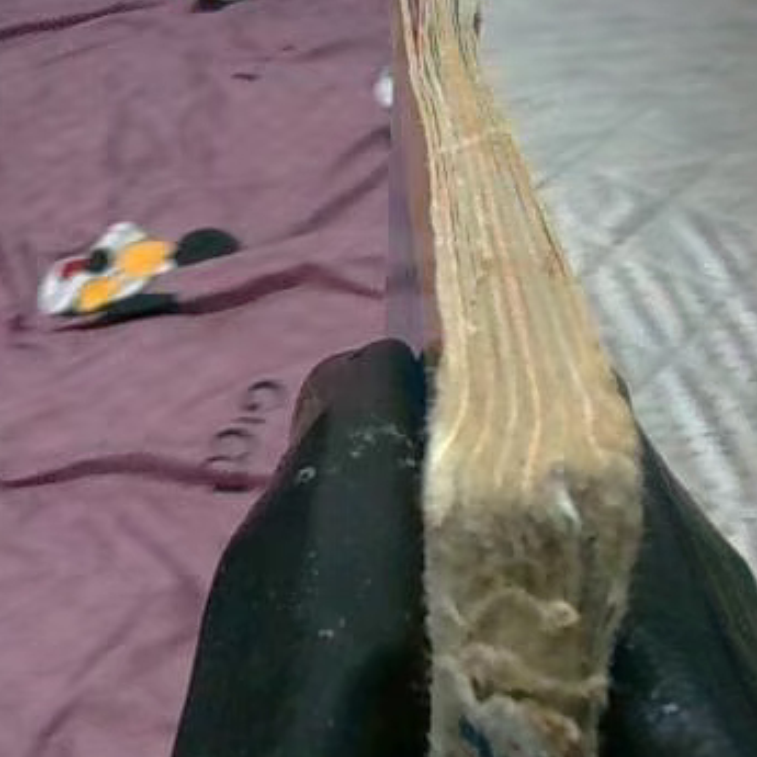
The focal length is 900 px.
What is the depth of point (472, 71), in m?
0.127
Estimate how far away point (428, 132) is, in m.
0.108
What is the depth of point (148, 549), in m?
0.466
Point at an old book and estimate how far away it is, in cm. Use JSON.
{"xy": [532, 494], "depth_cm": 5.9}
